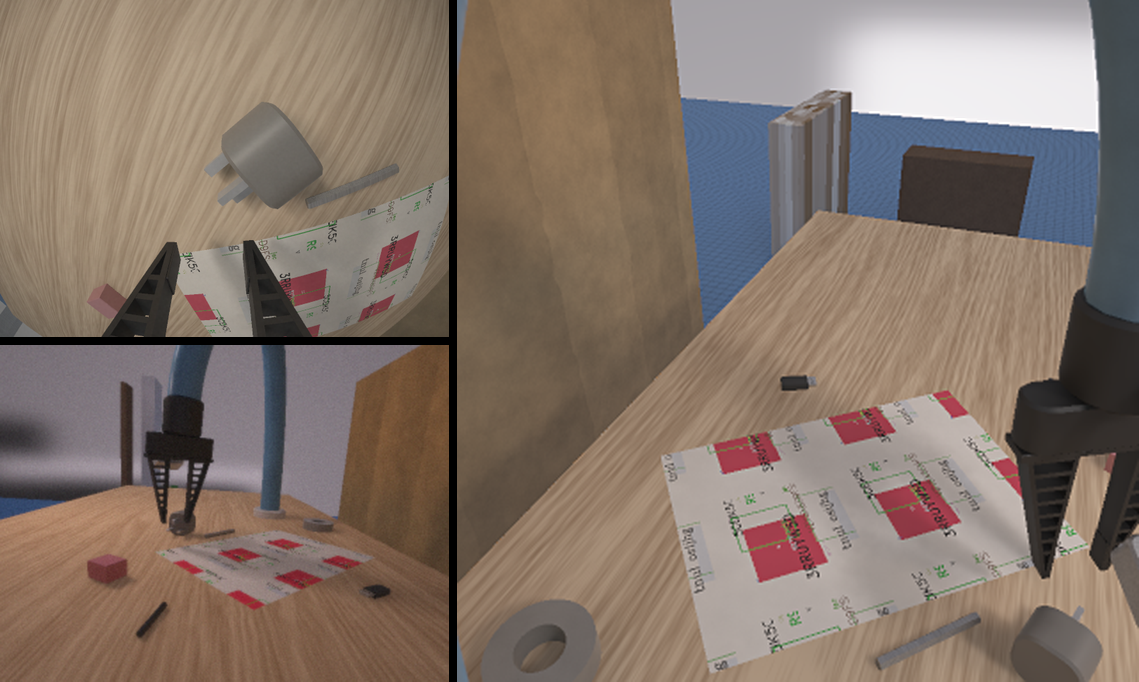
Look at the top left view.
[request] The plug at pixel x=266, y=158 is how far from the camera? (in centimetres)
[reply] About 8.4 centimetres
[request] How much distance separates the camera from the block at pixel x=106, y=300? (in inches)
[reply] About 6.4 inches
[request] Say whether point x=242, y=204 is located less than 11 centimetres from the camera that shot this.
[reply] No
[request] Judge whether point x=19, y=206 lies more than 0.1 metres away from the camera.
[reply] Yes
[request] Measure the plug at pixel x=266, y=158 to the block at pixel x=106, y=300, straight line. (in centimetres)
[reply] About 20.5 centimetres
